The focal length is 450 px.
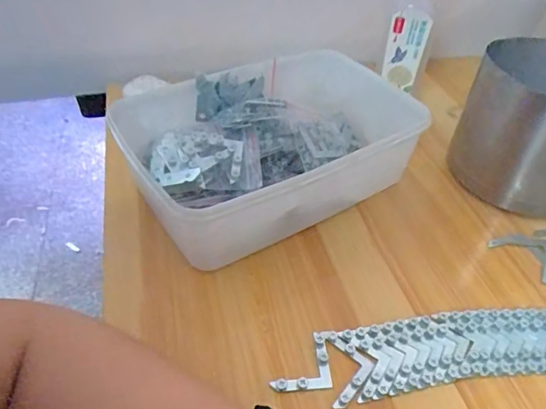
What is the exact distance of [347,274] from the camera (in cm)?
40.8

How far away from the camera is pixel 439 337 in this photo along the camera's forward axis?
33.5 cm

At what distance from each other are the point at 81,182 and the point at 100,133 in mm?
321

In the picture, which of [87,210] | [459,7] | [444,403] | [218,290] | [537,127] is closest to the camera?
[444,403]

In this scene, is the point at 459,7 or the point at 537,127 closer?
the point at 537,127

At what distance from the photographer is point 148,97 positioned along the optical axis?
44.9 cm

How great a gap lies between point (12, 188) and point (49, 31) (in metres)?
1.300

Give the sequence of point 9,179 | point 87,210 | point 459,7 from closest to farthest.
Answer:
1. point 459,7
2. point 87,210
3. point 9,179

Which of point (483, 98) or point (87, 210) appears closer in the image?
point (483, 98)

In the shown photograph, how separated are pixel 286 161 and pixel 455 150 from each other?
185mm

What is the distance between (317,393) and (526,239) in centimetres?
25.1

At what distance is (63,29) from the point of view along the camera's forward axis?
1.510 ft

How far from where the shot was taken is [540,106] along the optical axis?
15.43 inches

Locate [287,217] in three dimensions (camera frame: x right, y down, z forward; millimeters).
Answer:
(12, 11, 374)

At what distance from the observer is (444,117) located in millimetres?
566

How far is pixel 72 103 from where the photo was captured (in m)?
1.794

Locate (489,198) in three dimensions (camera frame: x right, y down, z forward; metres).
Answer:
(0.220, -0.006, 0.447)

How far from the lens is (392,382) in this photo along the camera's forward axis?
12.08 inches

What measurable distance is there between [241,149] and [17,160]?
156.1cm

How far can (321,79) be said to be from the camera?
51.4 centimetres

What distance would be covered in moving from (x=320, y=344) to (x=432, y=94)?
0.423 metres

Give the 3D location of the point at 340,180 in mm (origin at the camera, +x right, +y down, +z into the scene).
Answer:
(57, -20, 378)

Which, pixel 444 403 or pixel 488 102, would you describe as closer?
pixel 444 403
